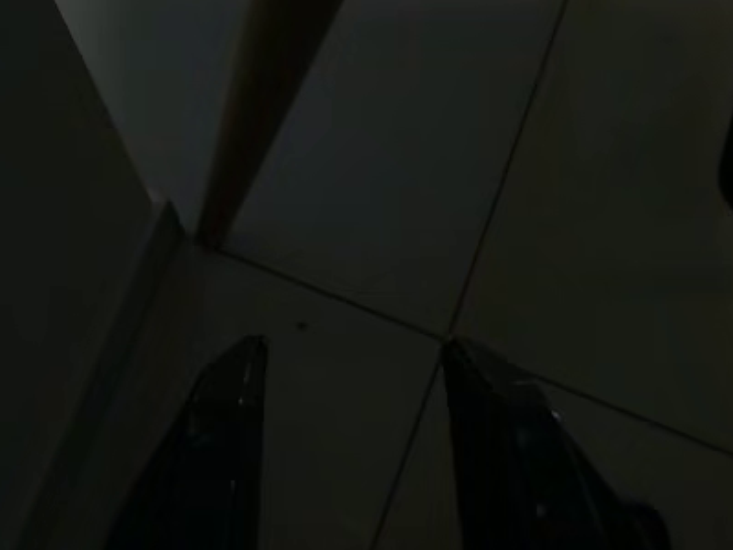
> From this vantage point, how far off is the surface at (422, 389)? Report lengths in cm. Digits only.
68.1
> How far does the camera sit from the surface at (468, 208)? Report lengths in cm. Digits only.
72.5
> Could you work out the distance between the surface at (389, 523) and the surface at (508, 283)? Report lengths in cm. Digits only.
24.9
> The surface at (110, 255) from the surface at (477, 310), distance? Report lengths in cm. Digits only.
33.9
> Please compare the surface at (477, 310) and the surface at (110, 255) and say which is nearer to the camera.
surface at (110, 255)
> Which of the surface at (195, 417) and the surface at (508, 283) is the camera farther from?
surface at (508, 283)
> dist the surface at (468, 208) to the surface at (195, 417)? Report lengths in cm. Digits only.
65.6
